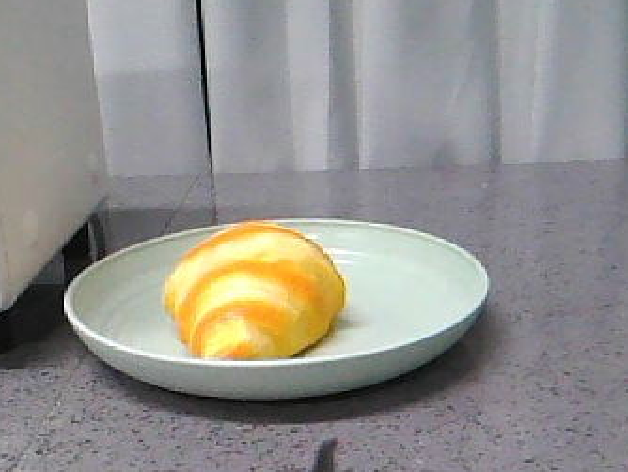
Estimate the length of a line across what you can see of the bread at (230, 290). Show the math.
True span ≈ 8.2 cm
Edges: (164, 290), (345, 290)
Span in the image = 345 − 164 = 181 px
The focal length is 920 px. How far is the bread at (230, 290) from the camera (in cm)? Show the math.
Depth = focal length × true span ÷ span in the image = 920 × 8.2 ÷ 181 = 41.7 cm
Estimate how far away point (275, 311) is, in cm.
38.9
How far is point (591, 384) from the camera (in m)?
0.38
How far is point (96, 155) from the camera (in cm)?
56.4
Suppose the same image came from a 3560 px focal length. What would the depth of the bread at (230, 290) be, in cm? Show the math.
Depth = focal length × true span ÷ span in the image = 3560 × 8.2 ÷ 181 = 161.3 cm
